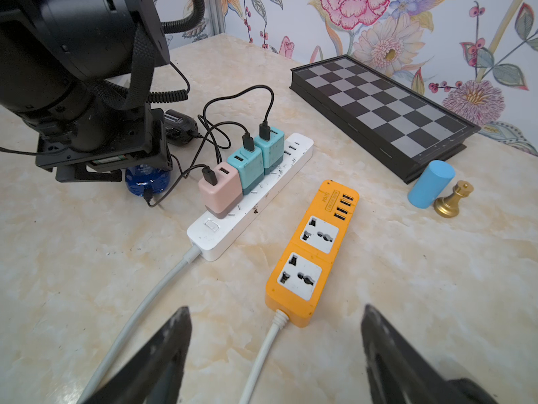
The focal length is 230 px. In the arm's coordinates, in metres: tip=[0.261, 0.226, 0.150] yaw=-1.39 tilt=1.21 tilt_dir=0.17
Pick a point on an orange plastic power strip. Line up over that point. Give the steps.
Orange plastic power strip: at (295, 283)
Spot straight below the gripper: (272, 371)
Gap right in the picture ≈ 0.020 m
Gap up in the picture ≈ 0.059 m
Picture right, in the arm's axes = (cos(yaw), sin(yaw)) = (cos(-1.39), sin(-1.39)) = (0.180, -0.984)
Picture up, in the arm's axes = (-sin(yaw), cos(yaw)) = (0.984, 0.180)
Move = gap right × picture right + gap up × picture up = 0.020 × (0.180, -0.984) + 0.059 × (0.984, 0.180) = (0.062, -0.009) m
Target = tip + move = (0.261, 0.226) + (0.062, -0.009) = (0.323, 0.217) m
Distance to move = √(0.062² + (-0.009)²) = 0.063 m
Lined up to begin with (within 0.02 m)? 0.063 ≥ 0.02, so no
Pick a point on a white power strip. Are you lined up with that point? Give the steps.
White power strip: at (213, 233)
Spot straight below the gripper: (272, 371)
Gap right in the picture ≈ -0.069 m
Gap up in the picture ≈ 0.112 m
Picture right, in the arm's axes = (cos(yaw), sin(yaw)) = (cos(-1.39), sin(-1.39)) = (0.180, -0.984)
Picture up, in the arm's axes = (-sin(yaw), cos(yaw)) = (0.984, 0.180)
Move = gap right × picture right + gap up × picture up = -0.069 × (0.180, -0.984) + 0.112 × (0.984, 0.180) = (0.098, 0.088) m
Target = tip + move = (0.261, 0.226) + (0.098, 0.088) = (0.359, 0.314) m
Distance to move = √(0.098² + 0.088²) = 0.132 m
Lined up (within 0.02 m)? 0.132 ≥ 0.02, so no
